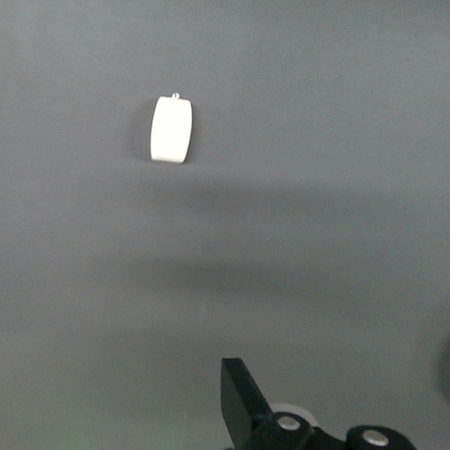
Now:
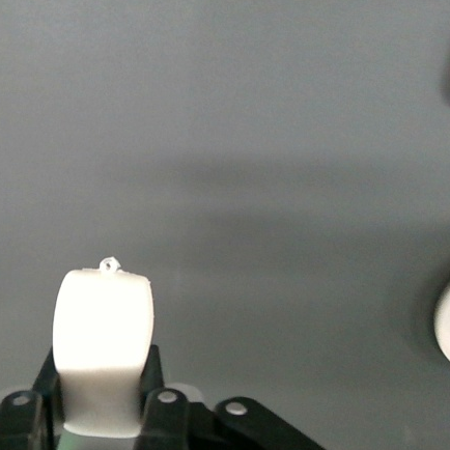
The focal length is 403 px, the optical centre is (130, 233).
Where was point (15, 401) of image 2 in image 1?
on the gripper
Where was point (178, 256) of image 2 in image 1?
[204, 291]
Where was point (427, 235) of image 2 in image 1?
out of view
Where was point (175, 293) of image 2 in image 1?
[198, 329]
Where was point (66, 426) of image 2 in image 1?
moved
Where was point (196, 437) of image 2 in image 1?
on the gripper
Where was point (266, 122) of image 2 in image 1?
[305, 162]
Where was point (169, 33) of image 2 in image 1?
[213, 67]
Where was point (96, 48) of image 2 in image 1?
[138, 77]
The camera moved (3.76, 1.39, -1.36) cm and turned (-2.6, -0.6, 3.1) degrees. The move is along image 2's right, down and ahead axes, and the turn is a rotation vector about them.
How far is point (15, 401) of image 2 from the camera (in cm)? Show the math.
Same point in image 1: it moves with the camera, so can't triangulate
Depth: about 11.8 cm
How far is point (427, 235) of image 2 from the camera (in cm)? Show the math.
Same point in image 1: out of view, so can't triangulate
Depth: about 47.6 cm
